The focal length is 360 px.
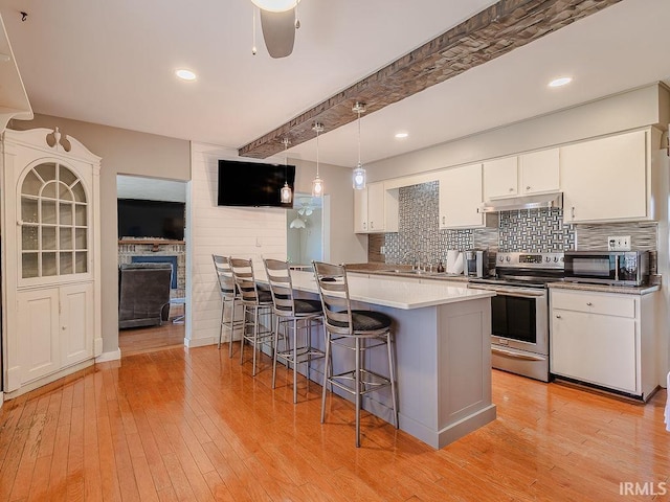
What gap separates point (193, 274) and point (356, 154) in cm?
275

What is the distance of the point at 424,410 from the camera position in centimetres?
226

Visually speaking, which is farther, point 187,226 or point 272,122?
point 187,226

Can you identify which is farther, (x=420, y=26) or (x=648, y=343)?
(x=648, y=343)

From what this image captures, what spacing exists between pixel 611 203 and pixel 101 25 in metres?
4.03

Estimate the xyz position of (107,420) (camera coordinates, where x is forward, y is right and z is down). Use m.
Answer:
(2.56, -1.62, 1.21)

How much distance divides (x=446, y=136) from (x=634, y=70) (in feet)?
6.08

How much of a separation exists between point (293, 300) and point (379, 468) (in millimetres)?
1367

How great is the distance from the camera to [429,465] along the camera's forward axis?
6.63 feet

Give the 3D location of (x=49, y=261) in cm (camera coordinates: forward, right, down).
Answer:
(337, -268, 10)

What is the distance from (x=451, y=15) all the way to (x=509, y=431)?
260 cm

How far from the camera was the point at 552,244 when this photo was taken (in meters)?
3.77

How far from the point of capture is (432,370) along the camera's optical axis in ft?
7.22

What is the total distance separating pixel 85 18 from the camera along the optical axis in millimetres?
2059

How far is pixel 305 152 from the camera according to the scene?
499cm

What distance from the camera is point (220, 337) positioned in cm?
429

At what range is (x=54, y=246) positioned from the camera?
11.2 feet

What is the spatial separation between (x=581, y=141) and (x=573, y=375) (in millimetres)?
2124

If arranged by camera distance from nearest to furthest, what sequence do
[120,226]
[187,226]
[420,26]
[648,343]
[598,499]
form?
[598,499]
[420,26]
[648,343]
[187,226]
[120,226]

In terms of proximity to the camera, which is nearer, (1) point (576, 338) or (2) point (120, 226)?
(1) point (576, 338)

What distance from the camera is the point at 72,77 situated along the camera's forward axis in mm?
2793

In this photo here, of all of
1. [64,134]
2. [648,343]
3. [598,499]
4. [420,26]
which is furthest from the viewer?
[64,134]

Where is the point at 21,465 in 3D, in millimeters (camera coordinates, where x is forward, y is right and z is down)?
(2027, -1770, 1214)
